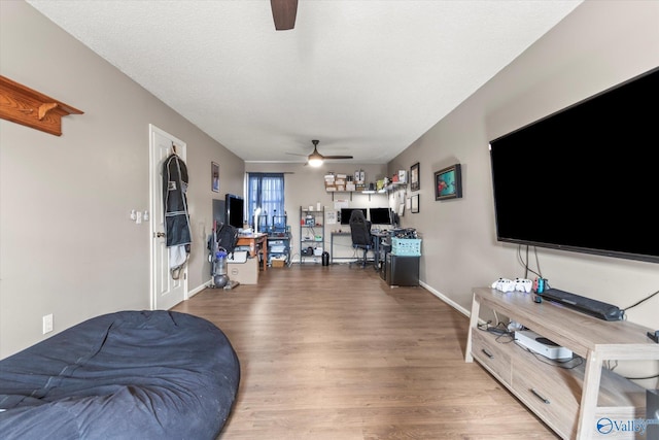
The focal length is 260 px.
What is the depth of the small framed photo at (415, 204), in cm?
452.7
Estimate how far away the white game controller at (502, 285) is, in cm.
186.4
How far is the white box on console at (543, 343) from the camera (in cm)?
156.7
